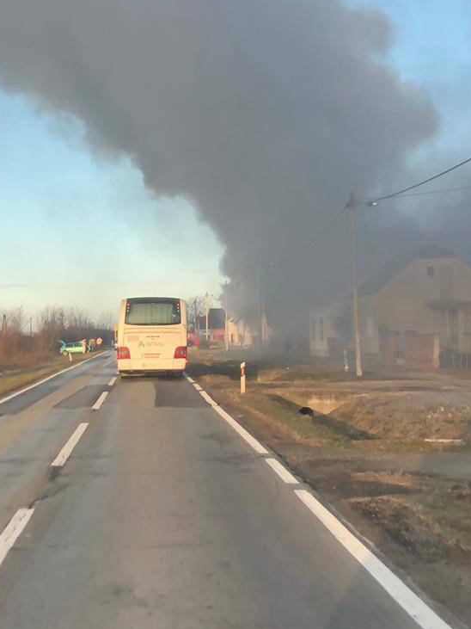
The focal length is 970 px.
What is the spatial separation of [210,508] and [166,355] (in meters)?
23.4

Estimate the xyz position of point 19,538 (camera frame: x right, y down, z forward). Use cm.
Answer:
(-189, 196, 888)

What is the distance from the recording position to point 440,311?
56.9 metres

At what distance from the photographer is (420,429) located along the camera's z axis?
17.6 m

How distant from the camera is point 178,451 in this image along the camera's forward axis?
14.9m

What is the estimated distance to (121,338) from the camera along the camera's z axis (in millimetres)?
33293

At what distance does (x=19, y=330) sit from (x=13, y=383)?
145ft

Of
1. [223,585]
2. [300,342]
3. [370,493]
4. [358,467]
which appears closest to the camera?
[223,585]

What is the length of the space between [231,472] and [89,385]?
889 inches

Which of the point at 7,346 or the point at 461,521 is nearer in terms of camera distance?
the point at 461,521

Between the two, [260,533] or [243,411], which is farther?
[243,411]

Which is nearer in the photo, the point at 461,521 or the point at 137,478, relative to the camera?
the point at 461,521

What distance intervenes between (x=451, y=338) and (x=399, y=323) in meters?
4.45

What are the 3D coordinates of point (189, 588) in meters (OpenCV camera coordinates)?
(-0.31, 1.90, 6.91)

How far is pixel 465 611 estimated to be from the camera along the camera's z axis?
6139 mm

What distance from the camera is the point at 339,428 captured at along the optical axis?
1969 centimetres

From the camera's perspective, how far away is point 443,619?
19.4 ft

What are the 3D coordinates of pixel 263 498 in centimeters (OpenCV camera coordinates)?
(31, 198, 1056)

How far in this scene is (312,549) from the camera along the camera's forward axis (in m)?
8.01

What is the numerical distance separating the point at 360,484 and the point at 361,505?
140 centimetres

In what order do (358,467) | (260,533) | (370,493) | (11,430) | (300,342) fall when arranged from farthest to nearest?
1. (300,342)
2. (11,430)
3. (358,467)
4. (370,493)
5. (260,533)

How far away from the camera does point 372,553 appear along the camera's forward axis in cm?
781

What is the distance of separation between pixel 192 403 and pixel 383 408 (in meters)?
5.18
